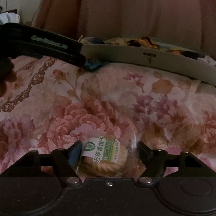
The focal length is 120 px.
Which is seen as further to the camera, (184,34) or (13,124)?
(184,34)

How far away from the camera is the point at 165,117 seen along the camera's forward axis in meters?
0.160

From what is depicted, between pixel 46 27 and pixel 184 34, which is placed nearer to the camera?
pixel 184 34

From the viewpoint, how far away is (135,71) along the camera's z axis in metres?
0.213

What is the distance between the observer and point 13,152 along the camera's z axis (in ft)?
0.437

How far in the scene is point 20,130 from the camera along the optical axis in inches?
6.59

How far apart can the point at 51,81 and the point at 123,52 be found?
16.1cm

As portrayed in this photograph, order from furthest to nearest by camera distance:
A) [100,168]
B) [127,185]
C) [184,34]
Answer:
[184,34] → [100,168] → [127,185]

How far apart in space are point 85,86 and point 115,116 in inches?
3.18

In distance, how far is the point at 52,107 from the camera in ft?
0.669

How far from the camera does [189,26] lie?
13.44 inches

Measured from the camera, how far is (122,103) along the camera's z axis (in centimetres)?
18.9

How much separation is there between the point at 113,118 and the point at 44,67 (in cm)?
23.2

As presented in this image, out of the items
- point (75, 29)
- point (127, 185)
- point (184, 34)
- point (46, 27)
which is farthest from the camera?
point (75, 29)

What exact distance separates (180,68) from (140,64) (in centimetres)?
7.8

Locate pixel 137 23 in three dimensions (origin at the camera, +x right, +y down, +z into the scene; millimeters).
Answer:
(133, -391, 460)

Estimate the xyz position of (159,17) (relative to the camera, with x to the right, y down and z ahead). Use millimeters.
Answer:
(214, -389, 394)

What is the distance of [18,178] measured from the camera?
0.045 m

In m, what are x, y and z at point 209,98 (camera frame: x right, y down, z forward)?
(0.167, -0.018, 0.154)

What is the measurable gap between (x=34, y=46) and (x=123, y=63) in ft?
0.594

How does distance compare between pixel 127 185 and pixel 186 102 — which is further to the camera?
pixel 186 102

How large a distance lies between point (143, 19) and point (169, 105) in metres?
0.484

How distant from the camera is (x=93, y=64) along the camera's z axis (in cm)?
22.2
